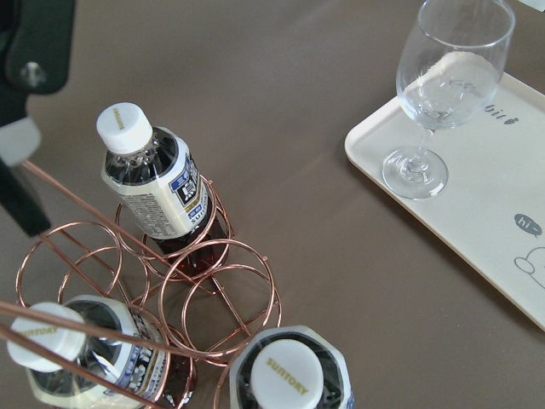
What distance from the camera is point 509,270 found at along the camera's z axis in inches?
14.79

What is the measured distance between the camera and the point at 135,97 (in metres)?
0.556

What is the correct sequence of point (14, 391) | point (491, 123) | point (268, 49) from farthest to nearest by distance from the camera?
1. point (268, 49)
2. point (491, 123)
3. point (14, 391)

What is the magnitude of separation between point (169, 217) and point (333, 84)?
1.049 ft

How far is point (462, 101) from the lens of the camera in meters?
0.292

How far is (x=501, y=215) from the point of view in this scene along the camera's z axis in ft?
1.319

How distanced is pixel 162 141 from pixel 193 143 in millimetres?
236

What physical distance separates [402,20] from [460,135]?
21.2 centimetres

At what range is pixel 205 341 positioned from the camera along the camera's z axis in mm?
385

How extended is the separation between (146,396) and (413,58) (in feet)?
0.978

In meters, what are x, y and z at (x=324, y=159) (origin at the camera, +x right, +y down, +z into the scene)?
(0.061, -0.051, 0.465)

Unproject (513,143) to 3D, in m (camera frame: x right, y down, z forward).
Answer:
(0.269, -0.067, 0.440)

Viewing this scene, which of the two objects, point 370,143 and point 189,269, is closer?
point 189,269

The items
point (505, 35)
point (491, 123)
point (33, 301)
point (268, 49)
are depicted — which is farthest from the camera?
point (268, 49)

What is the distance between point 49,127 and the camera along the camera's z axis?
55.1 cm

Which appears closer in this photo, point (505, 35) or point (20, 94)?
point (20, 94)

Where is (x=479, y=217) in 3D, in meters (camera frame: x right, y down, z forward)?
(0.212, 0.015, 0.404)

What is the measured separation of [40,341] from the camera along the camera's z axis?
0.602ft

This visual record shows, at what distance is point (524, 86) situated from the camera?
18.21 inches

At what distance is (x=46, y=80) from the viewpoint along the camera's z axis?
101 mm

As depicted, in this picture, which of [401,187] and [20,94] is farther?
[401,187]

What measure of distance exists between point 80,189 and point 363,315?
1.209ft

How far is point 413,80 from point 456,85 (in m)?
0.031
